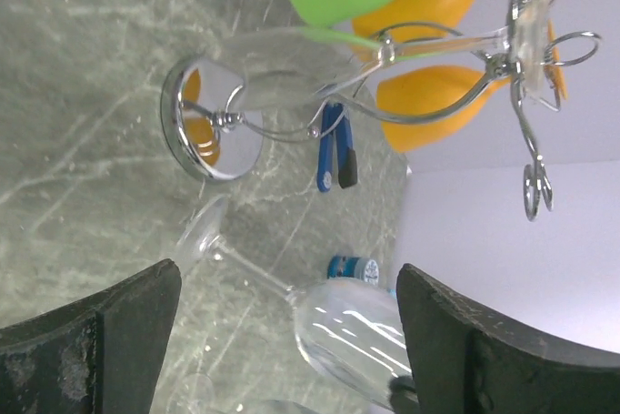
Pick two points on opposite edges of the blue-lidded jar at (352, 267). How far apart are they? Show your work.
Physical size ≈ 8.5 cm
Endpoints: (329, 264), (378, 272)
Size in pixels = √((378 - 329)² + (272 - 264)²) = 50 px
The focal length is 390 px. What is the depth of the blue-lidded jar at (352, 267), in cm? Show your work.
Depth = focal length · physical size / size in pixels = 390 · 8.5 / 50 = 66.3 cm
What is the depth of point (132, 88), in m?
0.375
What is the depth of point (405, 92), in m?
0.404
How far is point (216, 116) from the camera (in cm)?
43.7
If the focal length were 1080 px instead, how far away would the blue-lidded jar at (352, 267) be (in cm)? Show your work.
Depth = focal length · physical size / size in pixels = 1080 · 8.5 / 50 = 183.6 cm
